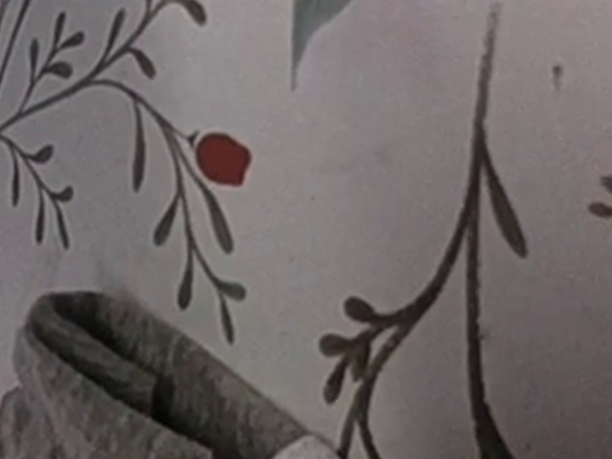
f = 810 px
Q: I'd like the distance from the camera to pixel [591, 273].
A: 3.1 inches
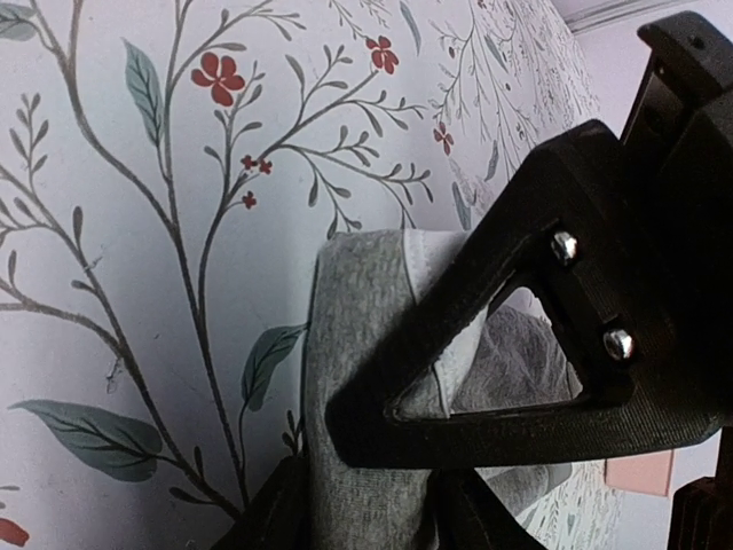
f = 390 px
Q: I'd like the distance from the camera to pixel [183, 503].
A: 2.9 inches
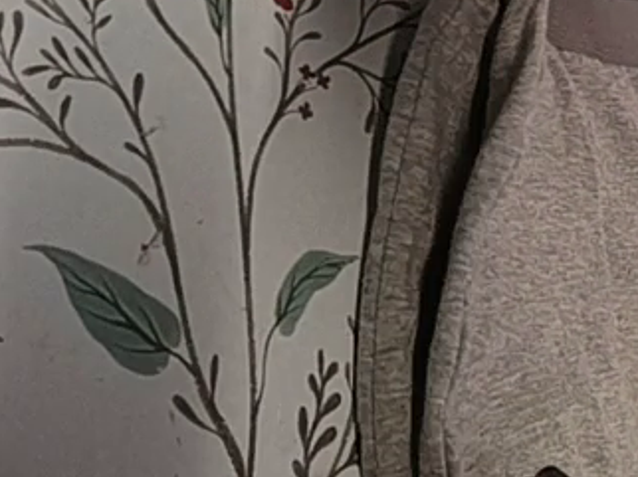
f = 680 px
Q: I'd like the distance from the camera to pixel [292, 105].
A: 6.2 inches
